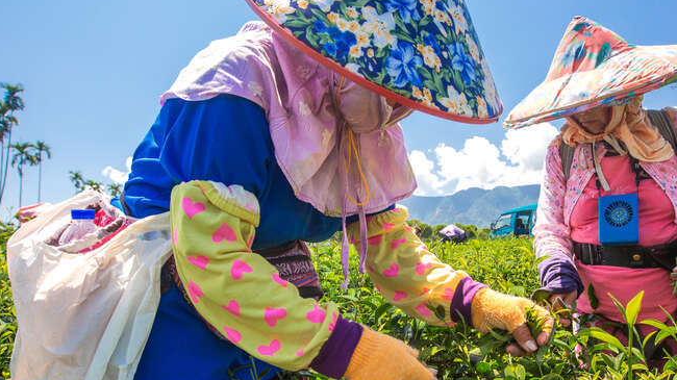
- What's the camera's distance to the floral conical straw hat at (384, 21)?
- ~0.785 metres
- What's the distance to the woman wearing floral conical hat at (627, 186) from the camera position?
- ~1.507 metres
